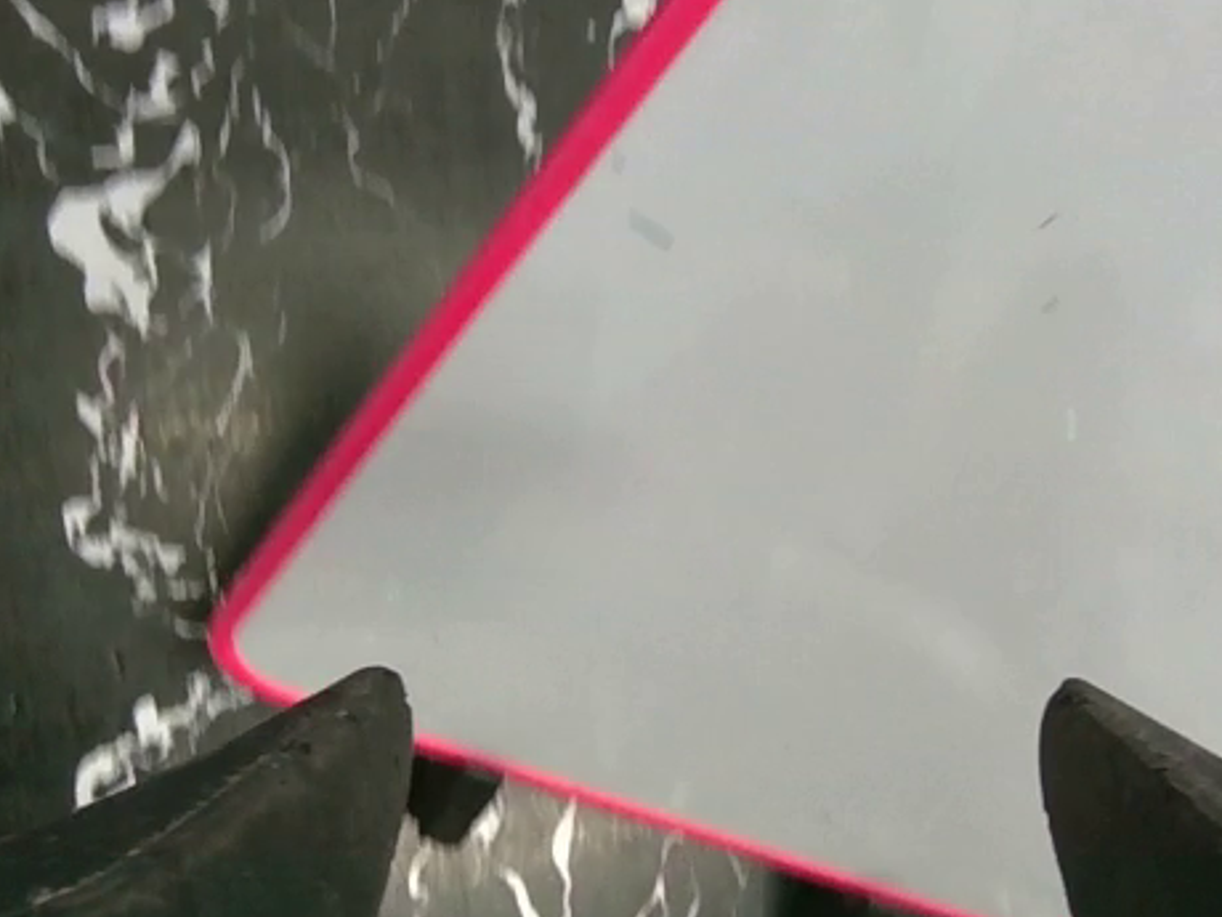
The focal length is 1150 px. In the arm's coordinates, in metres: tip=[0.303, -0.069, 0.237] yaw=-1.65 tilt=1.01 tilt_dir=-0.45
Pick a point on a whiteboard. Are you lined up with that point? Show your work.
Whiteboard: at (1053, 325)
Going straight down, the gripper lands at: (362, 626)
Error right in the picture ~ 0.072 m
Error up in the picture ~ 0.057 m
Picture right, in the arm's axes = (cos(yaw), sin(yaw)) = (cos(-1.65), sin(-1.65)) = (-0.079, -0.997)
Picture up, in the arm's axes = (-sin(yaw), cos(yaw)) = (0.997, -0.079)
Move = error right * picture right + error up * picture up = 0.072 * (-0.079, -0.997) + 0.057 * (0.997, -0.079) = (0.051, -0.076) m
New position = tip + move = (0.303, -0.069) + (0.051, -0.076) = (0.354, -0.145) m
Length of the move = sqrt(0.051**2 + (-0.076)**2) = 0.092 m
Lined up (within 0.02 m)? 0.092 >= 0.02, so no
